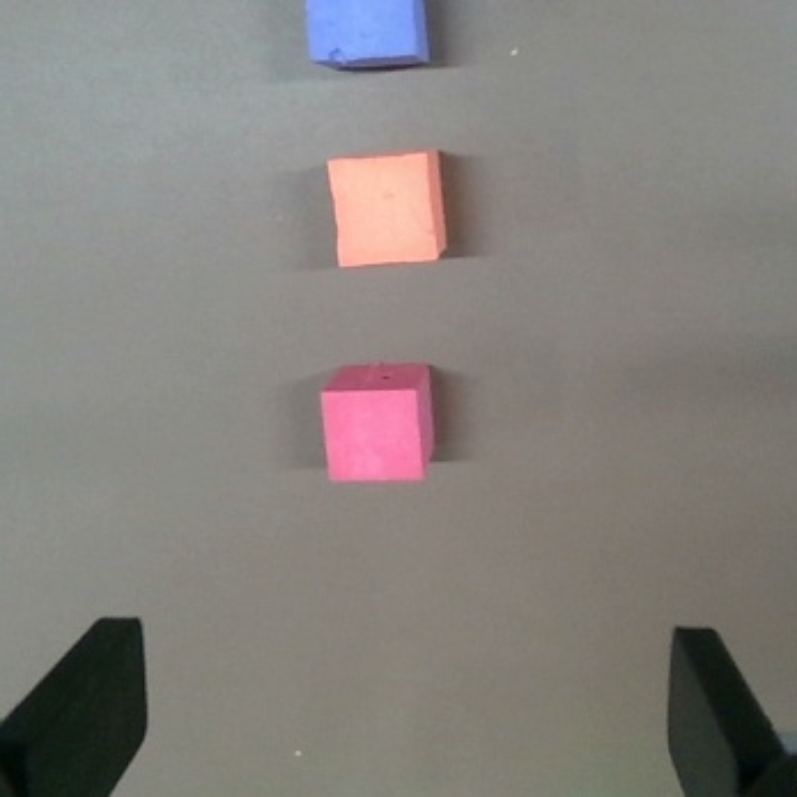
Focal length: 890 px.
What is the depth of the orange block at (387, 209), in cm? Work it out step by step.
Actual span ≈ 6.2 cm
Edges: (336, 213), (442, 205)
Apparent span = √((442 - 336)² + (213 - 205)²) = 106 px
Distance = focal length × actual span / apparent span = 890 × 6.2 / 106 = 52.1 cm
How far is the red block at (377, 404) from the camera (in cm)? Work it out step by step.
Actual span ≈ 7.5 cm
Edges: (377, 364), (377, 478)
Apparent span = 478 - 364 = 114 px
Distance = focal length × actual span / apparent span = 890 × 7.5 / 114 = 58.6 cm
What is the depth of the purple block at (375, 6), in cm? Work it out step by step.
Actual span ≈ 6.7 cm
Edges: (305, 12), (424, 2)
Apparent span = √((424 - 305)² + (12 - 2)²) = 119 px
Distance = focal length × actual span / apparent span = 890 × 6.7 / 119 = 50.1 cm
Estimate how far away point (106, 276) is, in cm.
60.0
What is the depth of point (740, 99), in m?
0.543
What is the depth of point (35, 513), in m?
0.644
